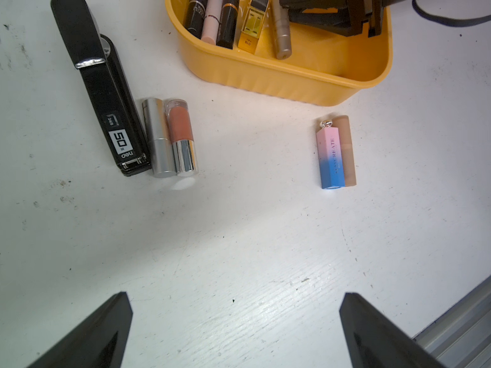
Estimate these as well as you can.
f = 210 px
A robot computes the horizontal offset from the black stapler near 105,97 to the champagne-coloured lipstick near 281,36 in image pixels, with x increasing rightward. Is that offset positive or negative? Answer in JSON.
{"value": "positive"}
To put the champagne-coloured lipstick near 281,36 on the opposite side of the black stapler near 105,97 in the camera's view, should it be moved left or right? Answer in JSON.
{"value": "left"}
